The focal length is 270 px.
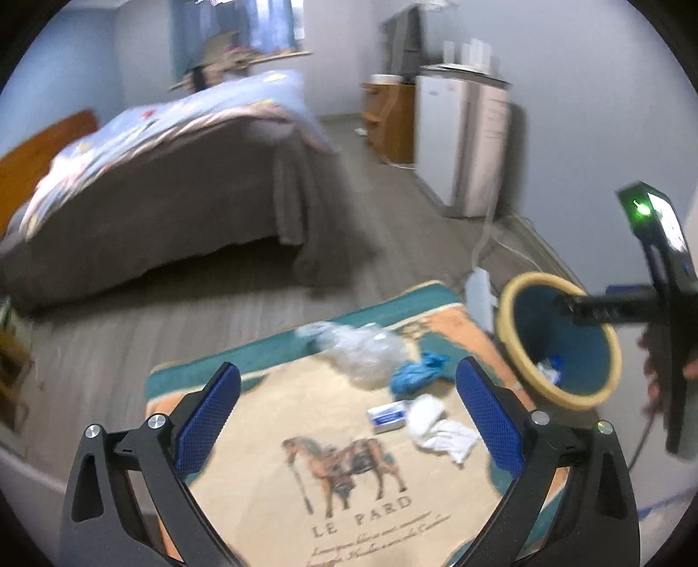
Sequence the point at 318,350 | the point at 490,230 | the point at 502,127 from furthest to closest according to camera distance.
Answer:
1. the point at 490,230
2. the point at 502,127
3. the point at 318,350

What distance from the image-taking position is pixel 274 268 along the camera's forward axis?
0.84 metres

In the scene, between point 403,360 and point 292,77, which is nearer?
point 403,360

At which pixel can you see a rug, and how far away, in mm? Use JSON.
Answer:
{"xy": [261, 457], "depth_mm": 261}

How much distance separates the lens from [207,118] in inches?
19.82

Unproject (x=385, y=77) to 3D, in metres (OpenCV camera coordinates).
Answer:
(0.195, -1.149, 1.130)

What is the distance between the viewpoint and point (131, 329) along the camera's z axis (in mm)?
674

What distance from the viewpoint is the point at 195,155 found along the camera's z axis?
1.767 ft

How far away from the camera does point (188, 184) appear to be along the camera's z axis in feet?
1.89

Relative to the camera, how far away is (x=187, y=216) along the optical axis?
24.64 inches

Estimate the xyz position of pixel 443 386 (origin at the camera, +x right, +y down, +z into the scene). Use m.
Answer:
(0.119, 0.125, 0.311)

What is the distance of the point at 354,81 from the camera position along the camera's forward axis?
2.32 metres

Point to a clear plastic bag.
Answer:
[361, 349]

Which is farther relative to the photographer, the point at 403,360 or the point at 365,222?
the point at 365,222

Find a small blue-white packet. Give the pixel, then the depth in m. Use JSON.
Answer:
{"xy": [388, 416], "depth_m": 0.285}

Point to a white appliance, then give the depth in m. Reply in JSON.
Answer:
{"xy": [462, 139], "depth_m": 0.786}

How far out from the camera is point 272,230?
27.14 inches

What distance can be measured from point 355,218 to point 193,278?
0.65 metres

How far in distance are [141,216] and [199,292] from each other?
316mm

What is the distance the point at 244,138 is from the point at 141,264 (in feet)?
1.78

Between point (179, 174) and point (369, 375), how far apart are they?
0.67 m

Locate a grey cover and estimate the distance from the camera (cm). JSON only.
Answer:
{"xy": [152, 209], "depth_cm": 59.2}
